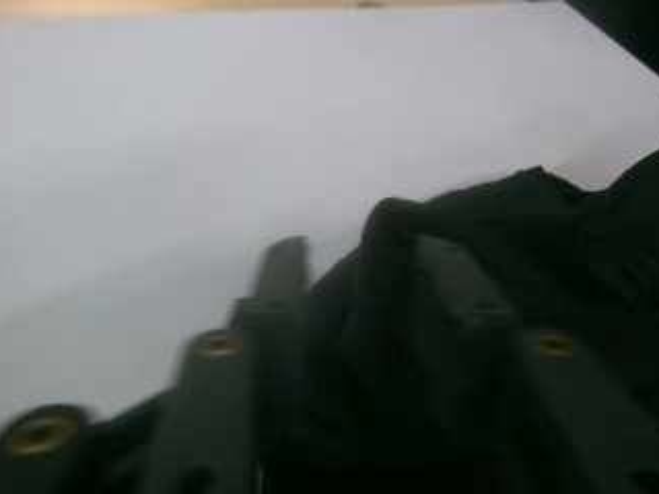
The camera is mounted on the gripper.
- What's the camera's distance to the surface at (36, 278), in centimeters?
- about 15.8 centimeters
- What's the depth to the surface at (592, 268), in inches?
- about 7.4 inches
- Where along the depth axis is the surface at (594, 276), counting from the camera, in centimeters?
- about 18.7 centimeters
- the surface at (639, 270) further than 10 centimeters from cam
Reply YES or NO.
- YES
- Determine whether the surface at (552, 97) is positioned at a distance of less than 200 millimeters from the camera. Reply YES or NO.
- NO
